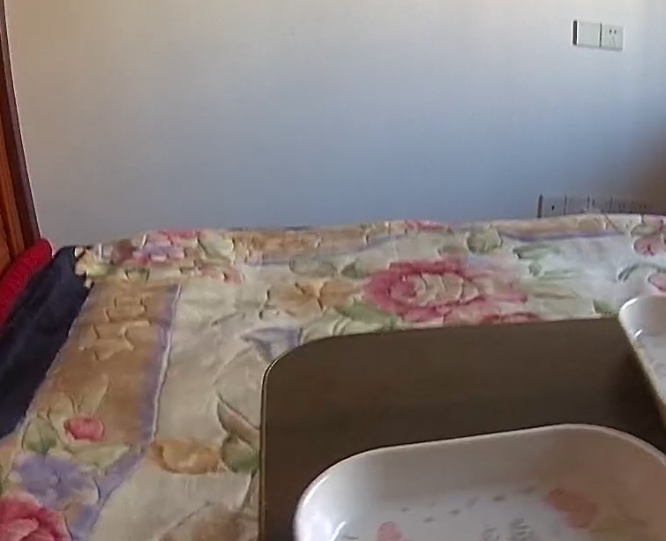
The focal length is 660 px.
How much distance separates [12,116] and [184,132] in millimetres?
921

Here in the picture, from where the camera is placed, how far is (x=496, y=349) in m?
0.34

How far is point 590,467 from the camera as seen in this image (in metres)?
0.24

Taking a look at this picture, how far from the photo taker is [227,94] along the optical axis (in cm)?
184.5

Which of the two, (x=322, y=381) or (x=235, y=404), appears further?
(x=235, y=404)

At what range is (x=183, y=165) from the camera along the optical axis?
190.9 cm

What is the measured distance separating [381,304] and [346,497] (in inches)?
29.75

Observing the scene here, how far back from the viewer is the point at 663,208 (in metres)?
2.02

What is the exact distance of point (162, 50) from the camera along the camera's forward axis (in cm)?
178.5

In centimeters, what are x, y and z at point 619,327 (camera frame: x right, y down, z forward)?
(16.3, 2.8, 35.2)

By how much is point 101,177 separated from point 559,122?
1.37 meters

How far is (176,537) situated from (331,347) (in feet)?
0.97

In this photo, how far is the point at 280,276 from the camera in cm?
110.8

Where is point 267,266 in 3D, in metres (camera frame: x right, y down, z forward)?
(-0.114, -0.009, 1.162)

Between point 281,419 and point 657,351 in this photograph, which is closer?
point 281,419

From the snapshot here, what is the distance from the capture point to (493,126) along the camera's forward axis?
191.8cm

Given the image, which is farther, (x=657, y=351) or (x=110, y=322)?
(x=110, y=322)
